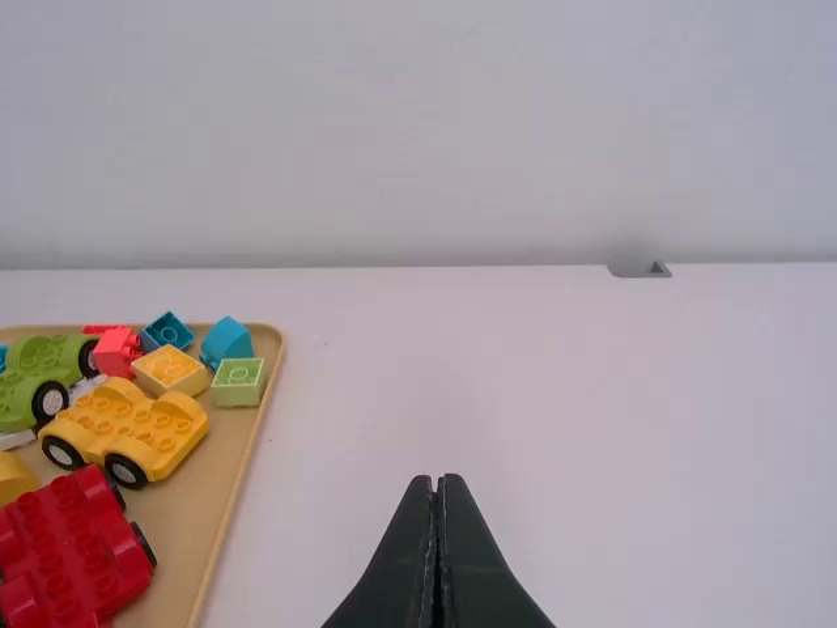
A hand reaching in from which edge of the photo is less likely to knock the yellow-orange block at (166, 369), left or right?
right

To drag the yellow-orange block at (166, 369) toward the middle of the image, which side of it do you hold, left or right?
right

